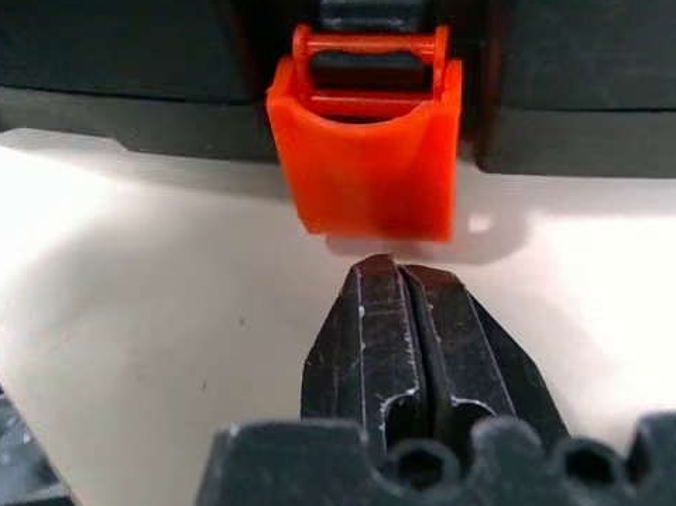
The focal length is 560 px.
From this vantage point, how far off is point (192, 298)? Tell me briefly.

The camera sees point (192, 298) at a depth of 11.5 cm.

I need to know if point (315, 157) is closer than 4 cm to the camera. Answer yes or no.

No.

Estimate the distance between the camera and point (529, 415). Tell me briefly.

The camera's distance to point (529, 415) comes out to 6.1 cm.

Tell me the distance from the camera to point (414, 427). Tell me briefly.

The depth of point (414, 427) is 6.4 cm.

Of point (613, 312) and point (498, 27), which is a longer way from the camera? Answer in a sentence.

Given point (613, 312) and point (498, 27), the farther one from the lens is point (613, 312).

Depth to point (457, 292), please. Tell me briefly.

The range from the camera to point (457, 292) is 8.3 cm.

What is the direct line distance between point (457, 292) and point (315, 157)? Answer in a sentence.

A straight line from point (457, 292) to point (315, 157) would be 2.9 cm long.

